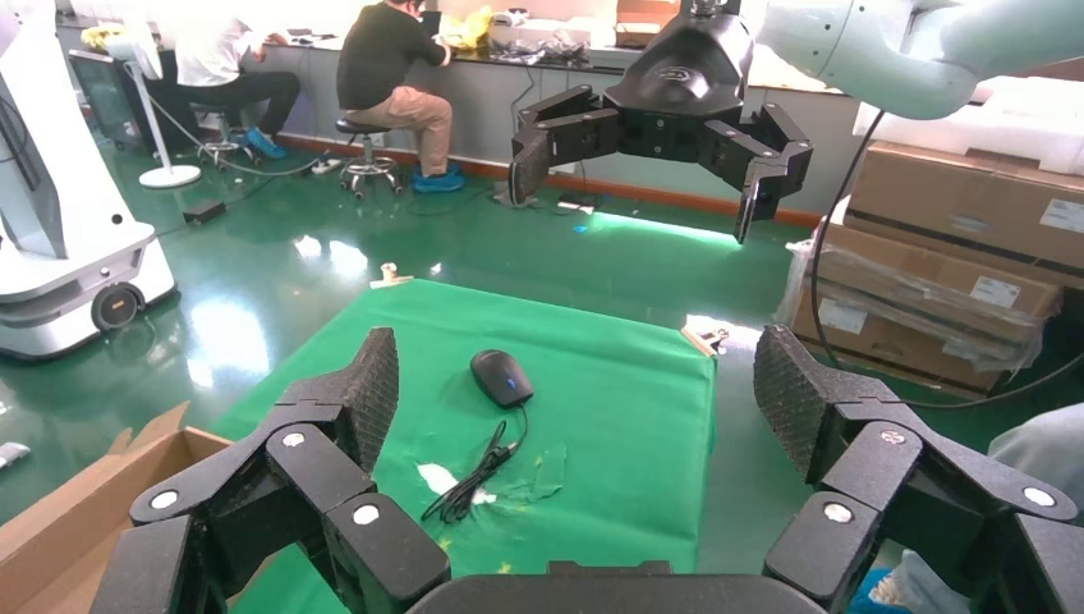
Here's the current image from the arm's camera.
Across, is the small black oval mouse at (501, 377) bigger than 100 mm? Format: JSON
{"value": false}

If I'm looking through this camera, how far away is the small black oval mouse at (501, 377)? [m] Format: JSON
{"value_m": 0.744}

